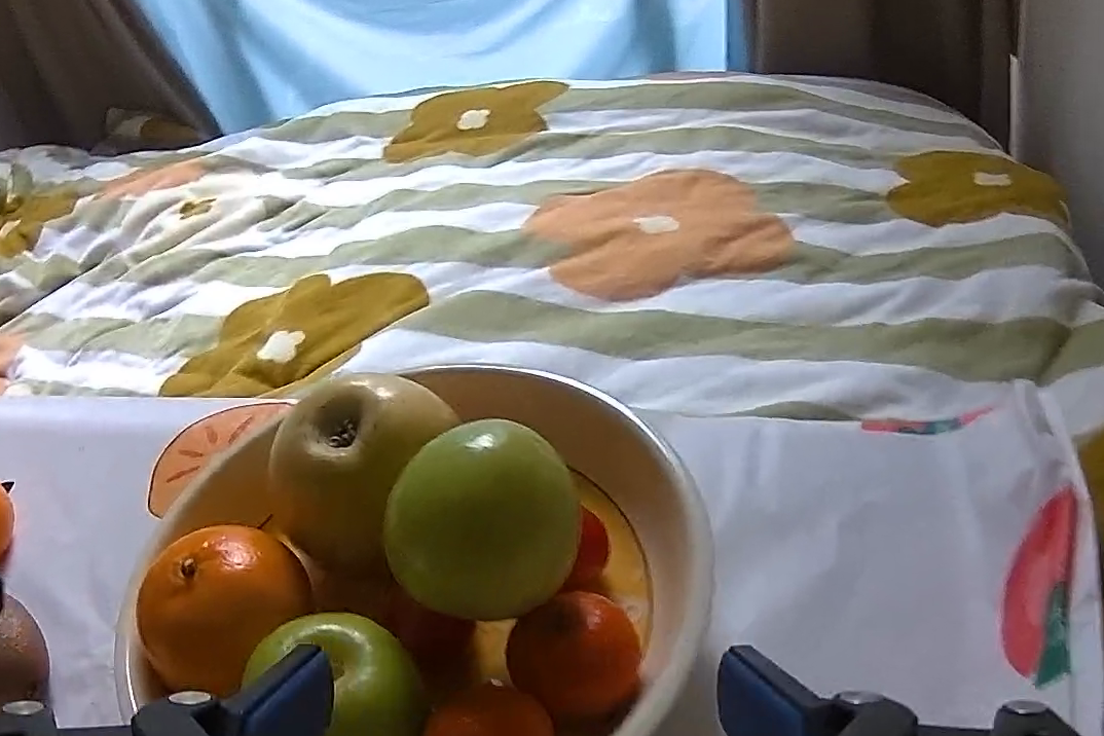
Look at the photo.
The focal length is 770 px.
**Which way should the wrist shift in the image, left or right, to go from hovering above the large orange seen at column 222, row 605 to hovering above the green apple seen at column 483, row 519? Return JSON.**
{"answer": "right"}

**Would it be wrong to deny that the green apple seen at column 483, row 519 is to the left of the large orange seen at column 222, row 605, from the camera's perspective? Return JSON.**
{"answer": "no"}

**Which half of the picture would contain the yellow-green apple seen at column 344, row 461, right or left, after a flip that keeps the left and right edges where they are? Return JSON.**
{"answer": "left"}

